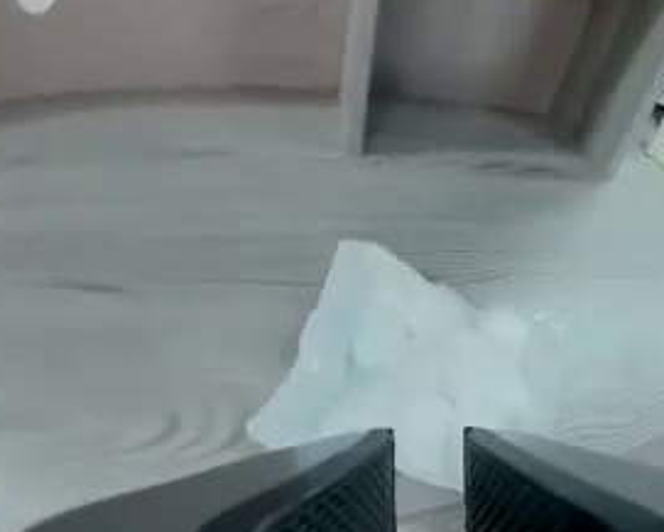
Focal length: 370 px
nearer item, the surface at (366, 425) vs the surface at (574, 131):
surface at (366, 425)
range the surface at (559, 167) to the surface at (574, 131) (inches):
4
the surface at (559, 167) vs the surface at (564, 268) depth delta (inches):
3
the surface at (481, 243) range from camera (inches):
8
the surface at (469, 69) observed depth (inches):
13
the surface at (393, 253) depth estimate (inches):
8
